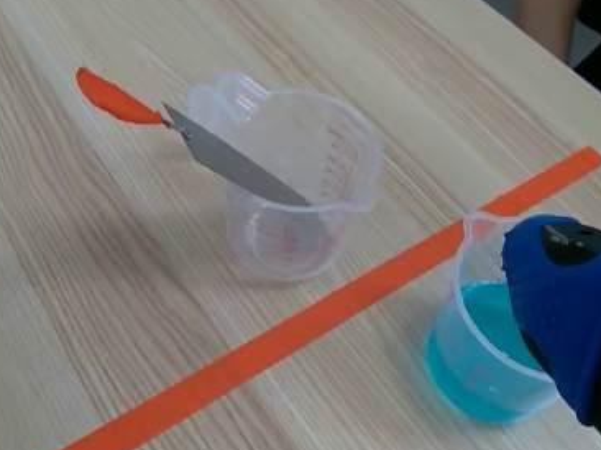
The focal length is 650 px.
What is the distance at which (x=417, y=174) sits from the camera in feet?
1.552

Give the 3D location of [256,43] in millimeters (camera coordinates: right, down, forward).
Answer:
(-36, -152, 536)

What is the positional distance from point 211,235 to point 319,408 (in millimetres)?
131

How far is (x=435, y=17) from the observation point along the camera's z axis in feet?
1.936

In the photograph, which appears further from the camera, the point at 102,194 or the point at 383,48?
the point at 383,48

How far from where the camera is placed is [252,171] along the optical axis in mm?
346

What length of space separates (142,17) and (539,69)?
347mm

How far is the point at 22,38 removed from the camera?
50.6 cm

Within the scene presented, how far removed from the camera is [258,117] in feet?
1.258

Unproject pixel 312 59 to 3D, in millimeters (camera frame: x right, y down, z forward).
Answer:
(10, -137, 534)

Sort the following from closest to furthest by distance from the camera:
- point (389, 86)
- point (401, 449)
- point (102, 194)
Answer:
point (401, 449) < point (102, 194) < point (389, 86)

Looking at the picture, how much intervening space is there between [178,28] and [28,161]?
177 millimetres

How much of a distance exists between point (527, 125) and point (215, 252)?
278 mm

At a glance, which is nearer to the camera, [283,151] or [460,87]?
[283,151]

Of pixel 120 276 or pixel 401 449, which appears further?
pixel 120 276

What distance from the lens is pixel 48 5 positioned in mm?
533

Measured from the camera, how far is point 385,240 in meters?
0.434

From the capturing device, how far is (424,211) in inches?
17.85

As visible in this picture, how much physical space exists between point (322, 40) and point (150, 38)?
144mm

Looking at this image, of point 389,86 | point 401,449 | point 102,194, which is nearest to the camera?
point 401,449

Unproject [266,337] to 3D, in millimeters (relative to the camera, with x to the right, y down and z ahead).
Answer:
(-20, 66, 382)

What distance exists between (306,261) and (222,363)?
78 mm

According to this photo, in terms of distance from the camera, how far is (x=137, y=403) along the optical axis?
0.349 metres
